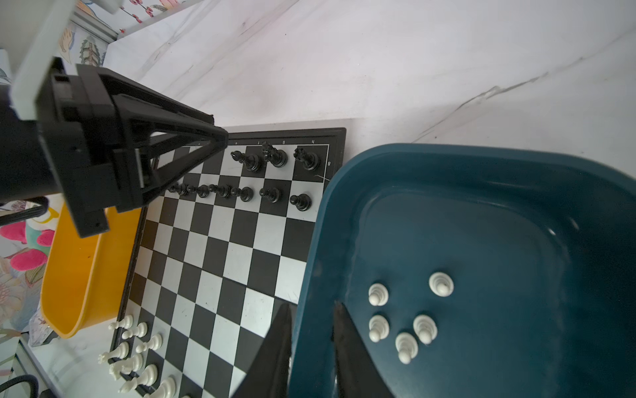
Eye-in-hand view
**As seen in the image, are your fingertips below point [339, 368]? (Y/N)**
N

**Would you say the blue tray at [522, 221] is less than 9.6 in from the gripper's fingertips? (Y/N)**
Y

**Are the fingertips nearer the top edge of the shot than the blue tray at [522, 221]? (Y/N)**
N

